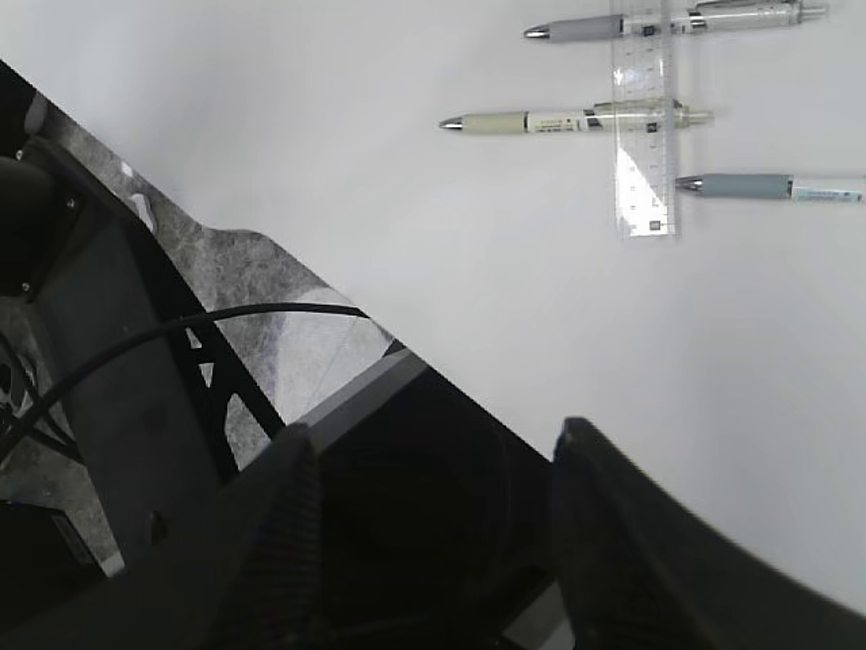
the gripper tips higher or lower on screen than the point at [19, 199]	lower
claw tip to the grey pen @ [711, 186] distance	0.267 meters
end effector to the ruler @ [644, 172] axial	0.240 meters
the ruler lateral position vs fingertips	right 0.116 meters
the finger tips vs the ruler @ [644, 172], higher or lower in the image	lower
